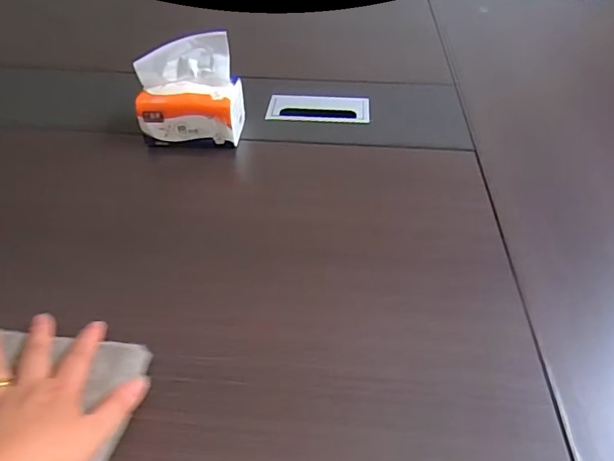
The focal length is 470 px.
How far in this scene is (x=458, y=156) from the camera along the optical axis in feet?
2.114

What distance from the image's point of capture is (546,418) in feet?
1.230

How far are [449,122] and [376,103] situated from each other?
12.1cm

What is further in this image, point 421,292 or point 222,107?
point 222,107

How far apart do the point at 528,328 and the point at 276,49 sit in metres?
0.948

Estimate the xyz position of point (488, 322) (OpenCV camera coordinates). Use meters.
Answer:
(0.172, 0.087, 0.451)

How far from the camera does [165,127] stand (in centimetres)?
63.9

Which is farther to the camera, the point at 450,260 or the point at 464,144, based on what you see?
the point at 464,144

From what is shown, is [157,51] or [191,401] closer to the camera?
[191,401]

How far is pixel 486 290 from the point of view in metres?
0.479

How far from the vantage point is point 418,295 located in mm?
494

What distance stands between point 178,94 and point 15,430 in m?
0.432

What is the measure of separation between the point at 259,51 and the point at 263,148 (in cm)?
55.3

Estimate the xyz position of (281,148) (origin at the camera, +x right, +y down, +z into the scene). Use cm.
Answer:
(-3.9, -12.5, 71.7)

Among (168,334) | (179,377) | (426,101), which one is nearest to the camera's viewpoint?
(179,377)

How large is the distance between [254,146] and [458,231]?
0.331 meters

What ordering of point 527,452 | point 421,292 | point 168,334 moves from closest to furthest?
point 527,452, point 168,334, point 421,292

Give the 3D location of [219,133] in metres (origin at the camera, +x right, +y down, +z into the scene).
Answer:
(-0.118, -0.131, 0.640)

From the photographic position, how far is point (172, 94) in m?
0.615

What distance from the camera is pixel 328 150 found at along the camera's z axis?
709mm

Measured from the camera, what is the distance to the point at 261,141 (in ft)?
2.376

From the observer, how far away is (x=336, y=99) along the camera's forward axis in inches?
29.90

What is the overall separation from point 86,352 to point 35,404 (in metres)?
0.063
